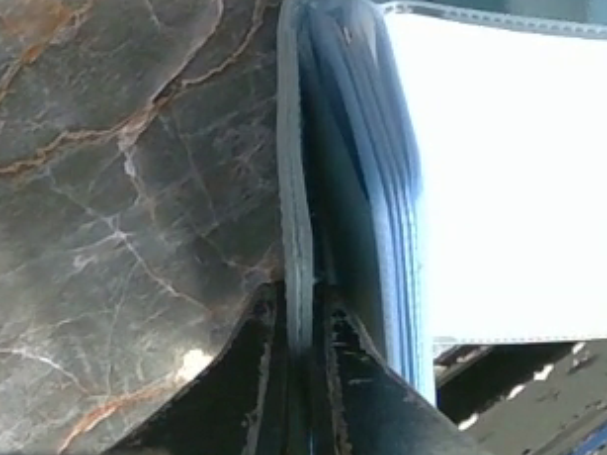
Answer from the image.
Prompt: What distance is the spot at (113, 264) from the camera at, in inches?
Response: The depth is 6.6 inches.

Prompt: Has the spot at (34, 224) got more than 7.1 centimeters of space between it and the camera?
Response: yes

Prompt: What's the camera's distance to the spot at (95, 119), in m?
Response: The spot at (95, 119) sits about 0.151 meters away.

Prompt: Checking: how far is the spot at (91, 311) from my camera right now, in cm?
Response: 17.1 centimeters.

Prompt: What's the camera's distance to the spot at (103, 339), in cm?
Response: 17.6 centimeters or so.

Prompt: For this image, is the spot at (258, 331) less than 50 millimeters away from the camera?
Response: no

